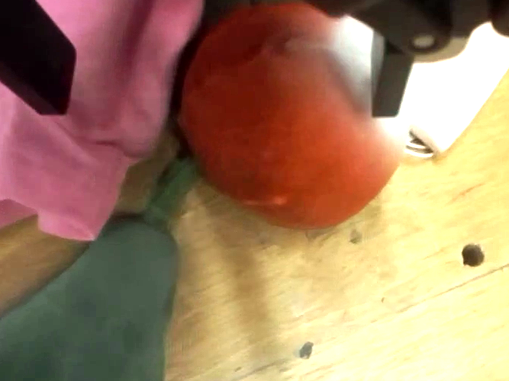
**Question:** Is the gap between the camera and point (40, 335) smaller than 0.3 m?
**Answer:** Yes.

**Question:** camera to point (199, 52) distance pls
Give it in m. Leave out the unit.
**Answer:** 0.190

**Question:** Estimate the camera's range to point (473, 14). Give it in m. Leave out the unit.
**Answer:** 0.108

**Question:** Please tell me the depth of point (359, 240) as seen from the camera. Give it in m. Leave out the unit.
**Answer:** 0.223

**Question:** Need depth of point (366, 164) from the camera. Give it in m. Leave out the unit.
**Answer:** 0.175

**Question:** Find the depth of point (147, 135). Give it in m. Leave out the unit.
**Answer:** 0.201

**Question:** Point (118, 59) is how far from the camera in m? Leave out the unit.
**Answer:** 0.192

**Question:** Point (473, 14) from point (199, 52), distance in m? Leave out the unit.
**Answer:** 0.103

